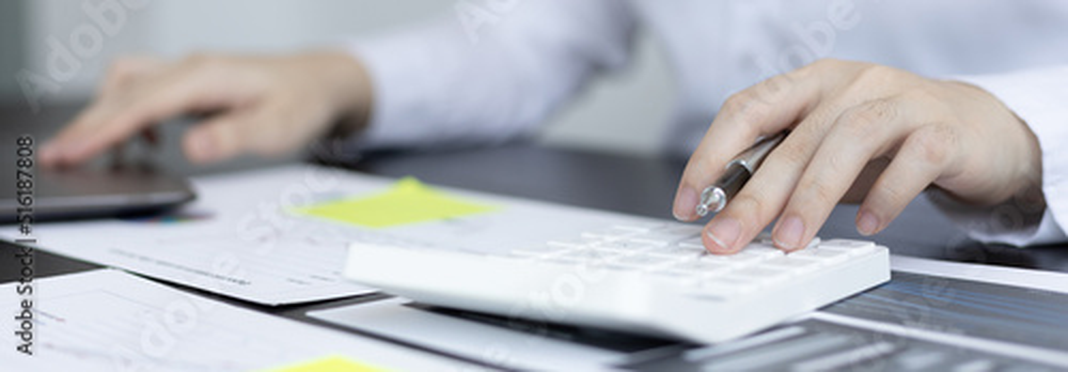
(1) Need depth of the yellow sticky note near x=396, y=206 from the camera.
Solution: About 67.9 centimeters
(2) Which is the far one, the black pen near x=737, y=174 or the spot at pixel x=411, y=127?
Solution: The spot at pixel x=411, y=127
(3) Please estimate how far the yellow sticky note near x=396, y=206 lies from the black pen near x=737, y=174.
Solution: About 18.9 centimeters
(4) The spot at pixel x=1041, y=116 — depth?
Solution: About 56.6 centimeters
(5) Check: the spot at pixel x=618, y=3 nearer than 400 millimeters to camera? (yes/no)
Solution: No
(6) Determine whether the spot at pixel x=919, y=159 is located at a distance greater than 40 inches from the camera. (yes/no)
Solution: No
